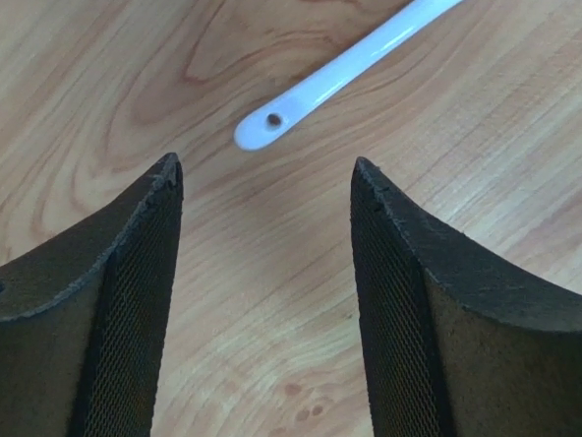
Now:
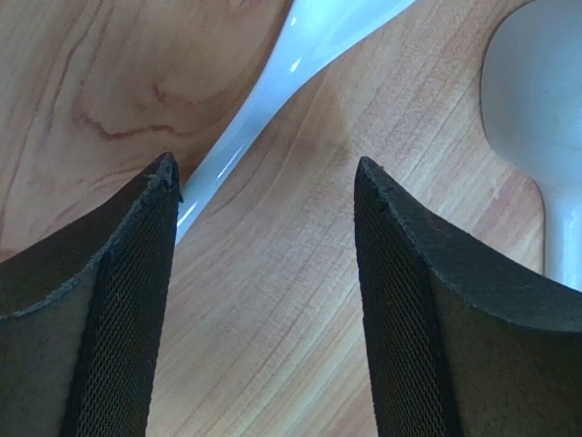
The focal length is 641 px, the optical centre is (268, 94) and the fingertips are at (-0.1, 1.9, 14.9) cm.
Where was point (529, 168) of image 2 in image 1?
out of view
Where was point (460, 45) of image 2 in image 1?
out of view
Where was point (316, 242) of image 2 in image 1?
[454, 142]
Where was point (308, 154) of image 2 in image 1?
[472, 55]
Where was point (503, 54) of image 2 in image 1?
out of view
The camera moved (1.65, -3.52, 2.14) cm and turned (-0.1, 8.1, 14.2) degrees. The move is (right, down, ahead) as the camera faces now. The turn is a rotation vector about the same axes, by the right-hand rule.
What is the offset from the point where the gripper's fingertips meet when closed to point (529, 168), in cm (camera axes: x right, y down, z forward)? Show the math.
In image 1: out of view, so can't triangulate
Depth by eye ≈ 15.1 cm
Right of the camera = (x - centre x) · depth / focal length = (529 - 268) · 15.1 / 641 = 6.1 cm
Down from the camera = (y - centre y) · depth / focal length = (168 - 94) · 15.1 / 641 = 1.7 cm
Offset = (right, down, depth) - fingertips = (6.1, 1.7, 15.1) - (-0.1, 1.9, 14.9) = (6.2, -0.2, 0.2) cm
If I closed now, would that point be between the fingertips? no
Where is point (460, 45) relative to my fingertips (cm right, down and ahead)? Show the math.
In image 1: out of view, so can't triangulate
Depth by eye ≈ 15.4 cm
Right of the camera = (x - centre x) · depth / focal length = (460 - 268) · 15.4 / 641 = 4.6 cm
Down from the camera = (y - centre y) · depth / focal length = (45 - 94) · 15.4 / 641 = -1.2 cm
Offset = (right, down, depth) - fingertips = (4.6, -1.2, 15.4) - (-0.1, 1.9, 14.9) = (4.7, -3.1, 0.5) cm
If I closed now, would that point be between the fingertips? no
